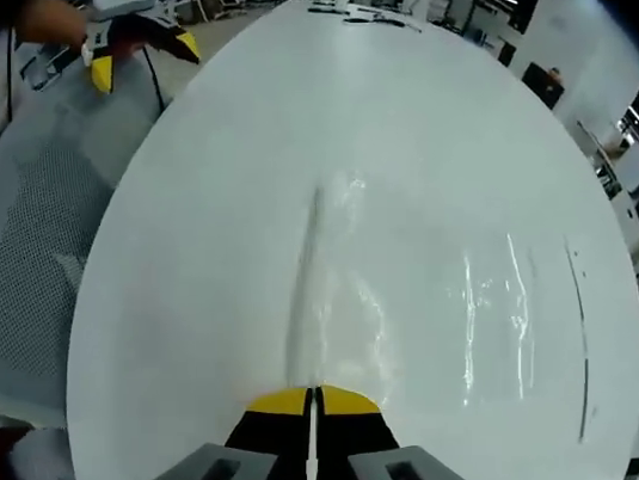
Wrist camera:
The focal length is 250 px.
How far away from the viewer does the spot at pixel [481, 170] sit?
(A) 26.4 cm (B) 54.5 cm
(A) 26.4 cm
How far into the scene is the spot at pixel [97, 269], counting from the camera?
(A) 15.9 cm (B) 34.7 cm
(A) 15.9 cm
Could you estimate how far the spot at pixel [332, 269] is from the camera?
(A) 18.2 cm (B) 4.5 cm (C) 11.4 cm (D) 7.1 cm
(A) 18.2 cm
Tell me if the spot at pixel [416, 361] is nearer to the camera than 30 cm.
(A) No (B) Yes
(B) Yes
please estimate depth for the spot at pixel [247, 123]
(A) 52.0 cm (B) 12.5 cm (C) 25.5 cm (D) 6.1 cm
(C) 25.5 cm
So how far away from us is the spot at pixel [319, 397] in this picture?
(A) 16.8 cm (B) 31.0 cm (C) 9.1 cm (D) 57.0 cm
(C) 9.1 cm
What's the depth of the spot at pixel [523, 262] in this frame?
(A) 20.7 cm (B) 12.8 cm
(A) 20.7 cm
